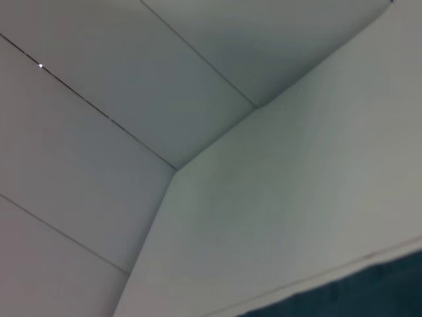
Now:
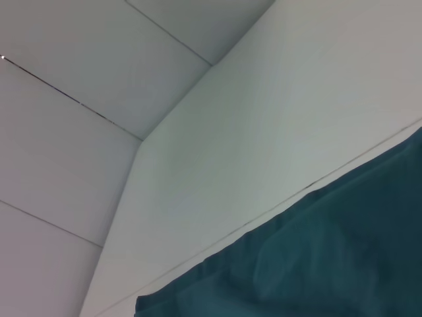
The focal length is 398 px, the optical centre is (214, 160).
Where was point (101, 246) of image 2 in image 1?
[127, 273]
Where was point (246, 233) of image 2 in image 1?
[294, 294]
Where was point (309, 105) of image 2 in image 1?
[369, 169]
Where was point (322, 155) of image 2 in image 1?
[385, 227]
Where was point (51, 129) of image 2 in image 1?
[92, 151]
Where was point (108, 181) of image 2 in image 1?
[140, 207]
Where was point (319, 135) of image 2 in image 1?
[382, 204]
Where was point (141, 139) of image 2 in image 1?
[175, 168]
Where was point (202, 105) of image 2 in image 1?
[244, 146]
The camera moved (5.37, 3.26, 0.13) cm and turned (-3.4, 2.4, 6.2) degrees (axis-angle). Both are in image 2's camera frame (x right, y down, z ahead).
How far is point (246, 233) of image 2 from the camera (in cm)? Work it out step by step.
Match in image 1: (294, 294)
Lens distortion: small
With the camera's turn undone = (294, 294) rotated by (3.4, -2.4, -6.2) degrees = (288, 259)
Disparity in x = 288 - 246 = 42 px
Pixels from centre = 288 - 214 = 74 px
Depth = (focal length * move right - pixels from centre * move ahead) / disparity = (398 * 5.37 - 74 * 0.13) / 42 = (2137.26 - 9.62) / 42 = 2127.64 / 42 = 50.7 cm
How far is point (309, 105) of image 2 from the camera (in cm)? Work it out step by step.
Match in image 1: (369, 169)
Lens distortion: small
With the camera's turn undone = (369, 169) rotated by (3.4, -2.4, -6.2) degrees = (349, 130)
Disparity in x = 349 - 309 = 40 px
Pixels from centre = 349 - 214 = 135 px
Depth = (focal length * move right - pixels from centre * move ahead) / disparity = (398 * 5.37 - 135 * 0.13) / 40 = (2137.26 - 17.55) / 40 = 2119.71 / 40 = 53.0 cm
